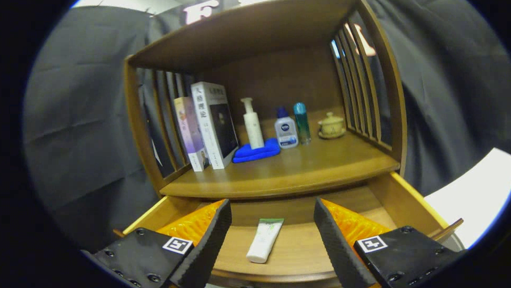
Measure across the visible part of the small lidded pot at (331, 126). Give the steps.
Actual size ≈ 8.0 cm
Edges: (318, 125), (344, 125)
Size in pixels = 344 − 318 = 26 px
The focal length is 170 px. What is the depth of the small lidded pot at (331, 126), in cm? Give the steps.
Distance from the camera = focal length × actual size ÷ size in pixels = 170 × 8.0 ÷ 26 = 52.3 cm
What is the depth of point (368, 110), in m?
0.372
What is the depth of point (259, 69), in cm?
58.8
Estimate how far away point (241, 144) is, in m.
0.630
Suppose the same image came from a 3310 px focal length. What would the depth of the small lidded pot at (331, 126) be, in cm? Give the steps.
Distance from the camera = focal length × actual size ÷ size in pixels = 3310 × 8.0 ÷ 26 = 1018.5 cm
